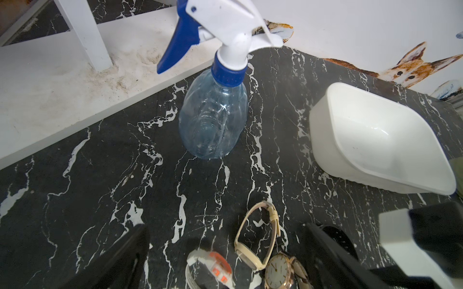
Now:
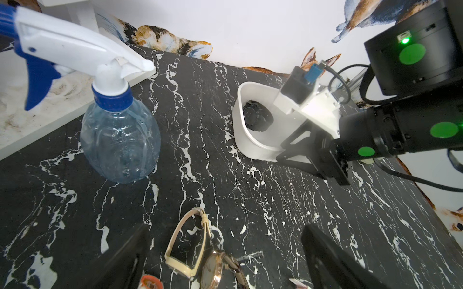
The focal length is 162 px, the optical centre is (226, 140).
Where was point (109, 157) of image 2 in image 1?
[206, 132]
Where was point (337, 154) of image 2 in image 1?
moved
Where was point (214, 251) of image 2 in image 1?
[280, 251]
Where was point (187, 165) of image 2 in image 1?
[257, 155]
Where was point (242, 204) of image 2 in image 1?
[310, 211]
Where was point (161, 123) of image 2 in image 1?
hidden
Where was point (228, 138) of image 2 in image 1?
[300, 135]
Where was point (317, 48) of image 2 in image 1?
[431, 43]
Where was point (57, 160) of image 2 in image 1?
[149, 124]
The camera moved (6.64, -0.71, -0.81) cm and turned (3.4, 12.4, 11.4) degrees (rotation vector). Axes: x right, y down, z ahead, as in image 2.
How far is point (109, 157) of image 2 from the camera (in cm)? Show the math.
Same point in image 1: (206, 132)
Lens distortion: small
With the camera's turn undone = (206, 132) rotated by (-3.4, -12.4, -11.4) degrees = (169, 149)
Parallax in x = 169 - 109 = 60 px
Pixels from centre = 169 - 226 = -57 px
Depth = (focal length * move right - pixels from centre * move ahead) / parallax = (162 * 6.64 - (-57) * (-0.81)) / 60 = (1075.68 - 46.17) / 60 = 1029.51 / 60 = 17.2 cm
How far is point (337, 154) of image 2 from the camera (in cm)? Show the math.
Same point in image 1: it moved, so can't triangulate
Estimated depth ≈ 19.8 cm
